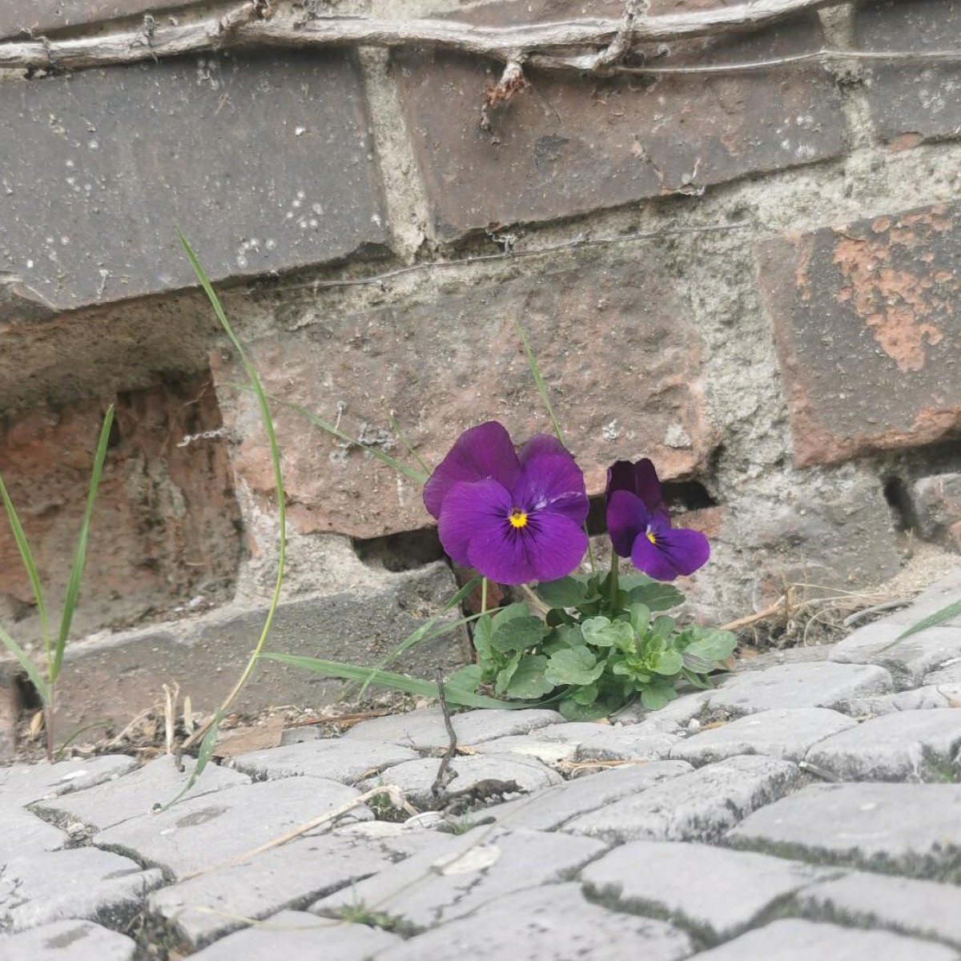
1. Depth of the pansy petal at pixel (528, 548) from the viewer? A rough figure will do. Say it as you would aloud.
Forty centimetres
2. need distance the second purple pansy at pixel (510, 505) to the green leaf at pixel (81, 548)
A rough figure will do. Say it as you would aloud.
Eleven centimetres
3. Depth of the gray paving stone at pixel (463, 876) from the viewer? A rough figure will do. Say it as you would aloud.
Twenty-nine centimetres
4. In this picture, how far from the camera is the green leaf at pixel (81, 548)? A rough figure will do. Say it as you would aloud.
Forty-one centimetres
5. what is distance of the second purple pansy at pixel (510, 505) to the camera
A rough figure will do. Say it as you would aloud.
Forty centimetres
